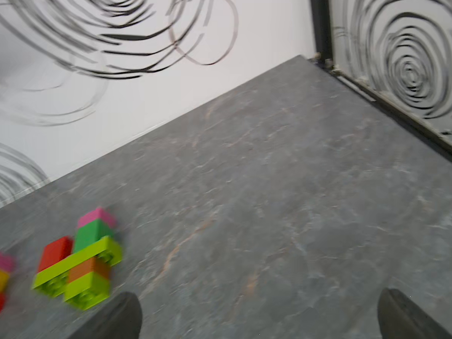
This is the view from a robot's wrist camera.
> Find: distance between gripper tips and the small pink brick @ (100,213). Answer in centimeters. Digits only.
35.1
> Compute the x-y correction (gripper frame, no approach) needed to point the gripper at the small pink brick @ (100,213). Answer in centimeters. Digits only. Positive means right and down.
-22.8, 14.0
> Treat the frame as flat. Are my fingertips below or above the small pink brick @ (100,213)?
below
